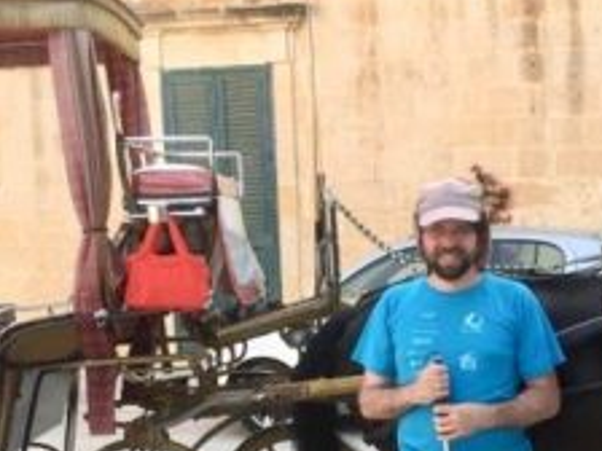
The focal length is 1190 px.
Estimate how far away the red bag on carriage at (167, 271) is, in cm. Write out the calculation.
Edge pixels: (167, 219), (167, 312)
True size ≈ 30.1 cm
Size in pixels = 312 − 219 = 93 px
Depth = focal length × true size ÷ size in pixels = 1190 × 30.1 ÷ 93 = 385.2 cm
